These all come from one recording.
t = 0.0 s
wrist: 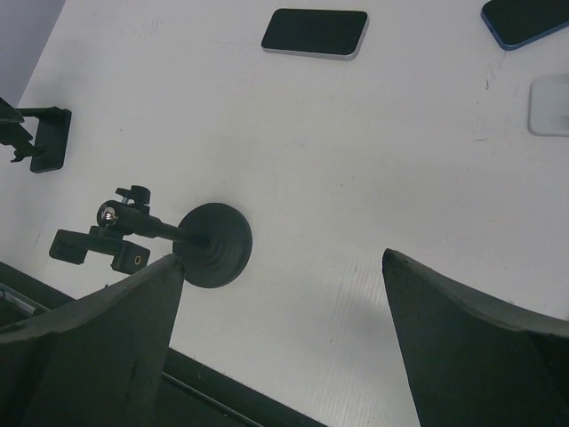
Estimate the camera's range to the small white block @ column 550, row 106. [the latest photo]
Approximately 359 millimetres
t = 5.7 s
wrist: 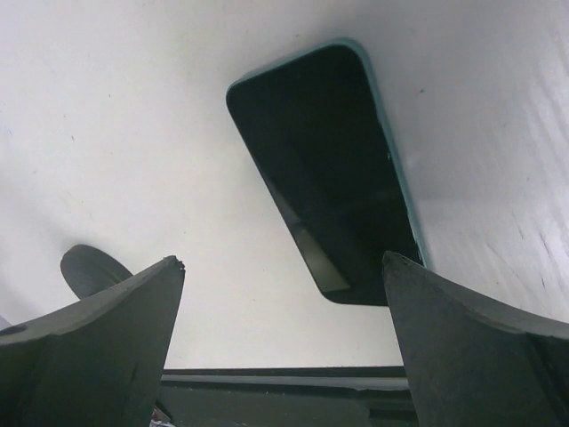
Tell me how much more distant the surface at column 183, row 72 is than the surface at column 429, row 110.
Approximately 39 millimetres
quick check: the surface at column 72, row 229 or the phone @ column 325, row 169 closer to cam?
The phone @ column 325, row 169
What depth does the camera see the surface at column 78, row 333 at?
Approximately 74 millimetres
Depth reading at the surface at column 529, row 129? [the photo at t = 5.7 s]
Approximately 124 millimetres
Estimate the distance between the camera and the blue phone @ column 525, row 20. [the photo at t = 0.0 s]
Approximately 388 millimetres
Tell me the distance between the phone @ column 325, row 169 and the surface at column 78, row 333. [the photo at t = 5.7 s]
Approximately 123 millimetres
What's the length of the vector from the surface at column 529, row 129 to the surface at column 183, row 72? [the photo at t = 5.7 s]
Approximately 154 millimetres
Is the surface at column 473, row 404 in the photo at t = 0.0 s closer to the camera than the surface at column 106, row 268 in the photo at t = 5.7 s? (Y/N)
Y
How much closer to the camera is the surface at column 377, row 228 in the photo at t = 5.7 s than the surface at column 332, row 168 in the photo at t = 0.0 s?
255 millimetres
